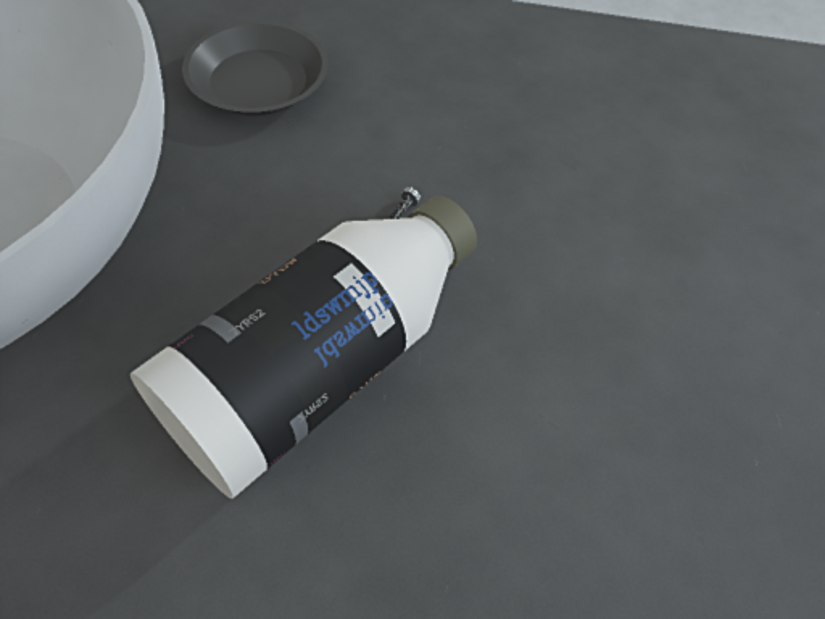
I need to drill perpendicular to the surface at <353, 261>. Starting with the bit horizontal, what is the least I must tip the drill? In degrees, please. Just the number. 87
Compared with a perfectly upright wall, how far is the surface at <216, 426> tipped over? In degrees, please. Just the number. 53
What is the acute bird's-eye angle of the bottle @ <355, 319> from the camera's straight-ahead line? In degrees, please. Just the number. 40
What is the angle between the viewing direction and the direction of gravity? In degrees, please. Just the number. 34
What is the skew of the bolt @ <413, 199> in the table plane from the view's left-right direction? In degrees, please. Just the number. 60
